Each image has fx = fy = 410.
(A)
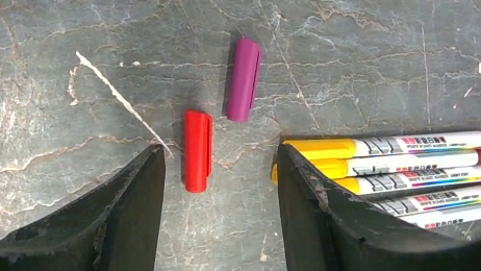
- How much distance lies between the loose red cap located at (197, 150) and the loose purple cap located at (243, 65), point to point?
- Around 47 mm.
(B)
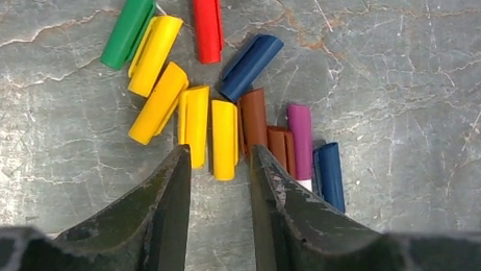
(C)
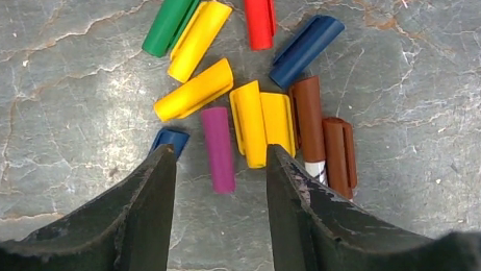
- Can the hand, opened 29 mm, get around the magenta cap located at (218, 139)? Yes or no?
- Yes.
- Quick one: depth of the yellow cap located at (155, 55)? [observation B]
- Around 196 mm.
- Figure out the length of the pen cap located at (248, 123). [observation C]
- Around 40 mm.
